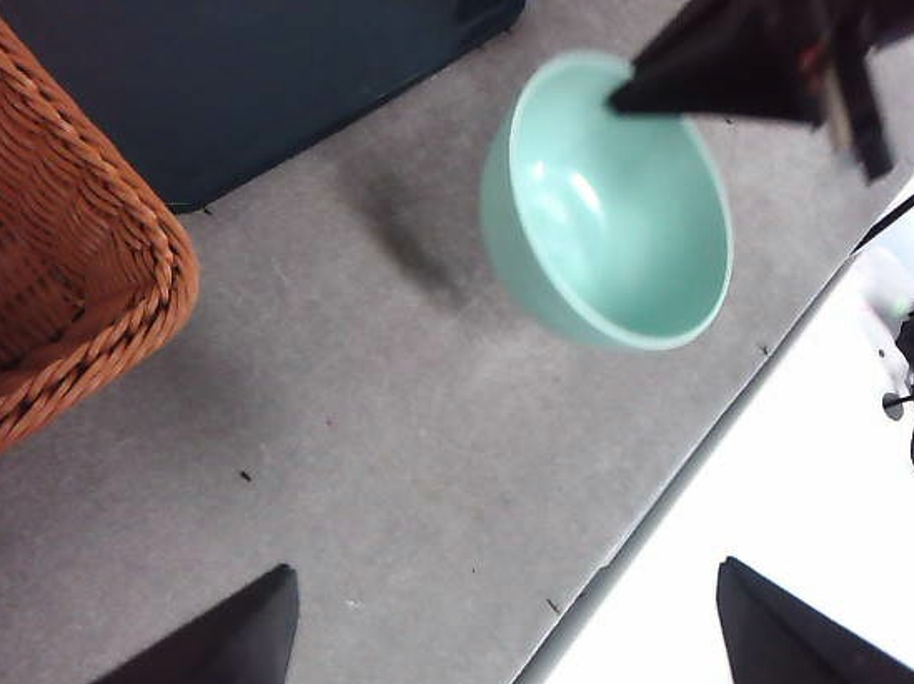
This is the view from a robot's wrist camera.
Operator: With respect to the gripper, is the basket @ x=57, y=248 located on the left or on the right?
Robot: left
Operator: Please estimate how far the basket @ x=57, y=248 lies ahead of the gripper tips along its pointing axis. (Unit: centimeters)
Robot: ~19.6 cm
Operator: wrist camera vertical offset from the gripper axis to the basket @ x=57, y=248
(Unit: centimeters)
Robot: up: 2.2 cm
